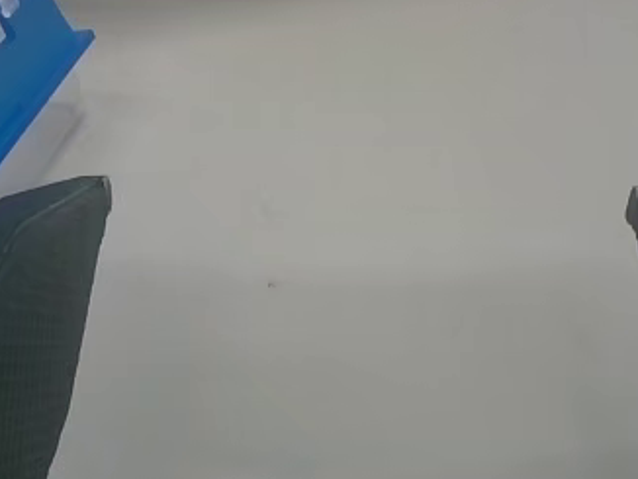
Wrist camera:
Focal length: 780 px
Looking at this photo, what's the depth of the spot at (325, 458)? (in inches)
5.0

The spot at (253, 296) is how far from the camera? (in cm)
15.5

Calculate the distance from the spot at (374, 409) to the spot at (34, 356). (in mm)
68

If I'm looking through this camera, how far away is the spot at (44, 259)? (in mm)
80

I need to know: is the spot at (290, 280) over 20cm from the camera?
no

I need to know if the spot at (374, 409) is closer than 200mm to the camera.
yes

